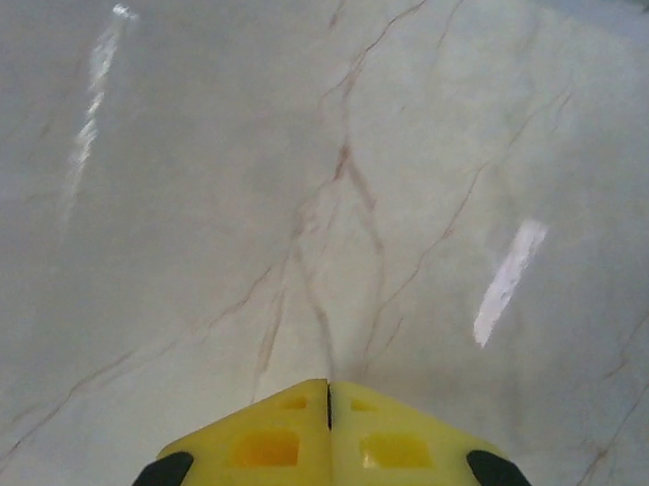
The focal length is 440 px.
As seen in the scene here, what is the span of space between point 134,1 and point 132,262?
0.05m

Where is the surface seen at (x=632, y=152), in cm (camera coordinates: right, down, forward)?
(6.1, -1.8, 8.7)

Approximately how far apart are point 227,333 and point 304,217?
0.106ft

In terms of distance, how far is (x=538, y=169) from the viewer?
89mm

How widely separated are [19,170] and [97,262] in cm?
2.6

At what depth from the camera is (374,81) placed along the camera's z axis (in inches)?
3.43

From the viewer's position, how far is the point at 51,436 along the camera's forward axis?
0.11m

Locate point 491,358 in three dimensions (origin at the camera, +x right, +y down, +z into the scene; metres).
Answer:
(0.037, 0.025, 0.098)

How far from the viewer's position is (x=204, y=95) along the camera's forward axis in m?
0.09

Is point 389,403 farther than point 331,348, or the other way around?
point 331,348

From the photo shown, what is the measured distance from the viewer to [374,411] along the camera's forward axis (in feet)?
0.25

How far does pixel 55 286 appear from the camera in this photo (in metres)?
0.10

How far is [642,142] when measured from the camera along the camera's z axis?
0.284 ft

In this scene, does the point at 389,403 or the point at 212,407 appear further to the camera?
the point at 212,407

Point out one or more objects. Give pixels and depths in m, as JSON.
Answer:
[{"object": "bare marble table", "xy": [305, 169], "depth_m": 0.092}]

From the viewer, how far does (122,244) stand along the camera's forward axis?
0.10 meters

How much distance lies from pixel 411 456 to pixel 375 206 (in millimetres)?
47
